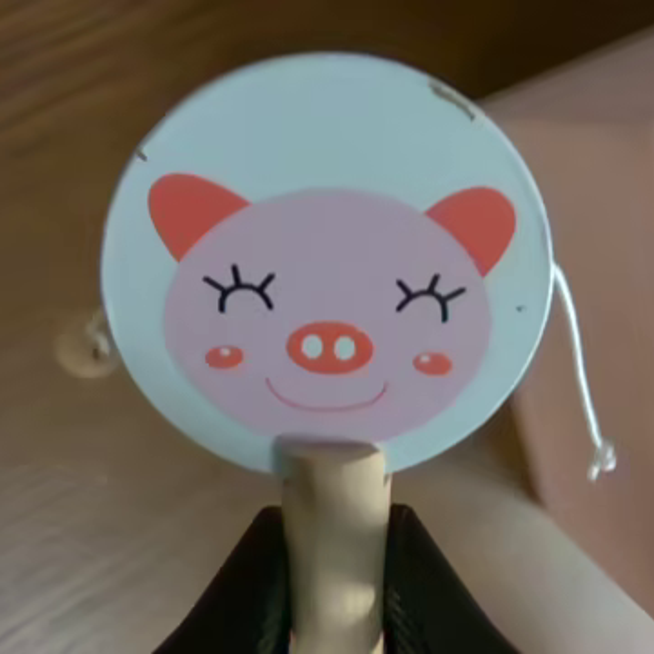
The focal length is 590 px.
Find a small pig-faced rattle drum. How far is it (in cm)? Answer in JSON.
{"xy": [257, 324], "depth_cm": 7.5}
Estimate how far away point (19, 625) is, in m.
0.216
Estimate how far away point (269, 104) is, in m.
0.065
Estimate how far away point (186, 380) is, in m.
0.079
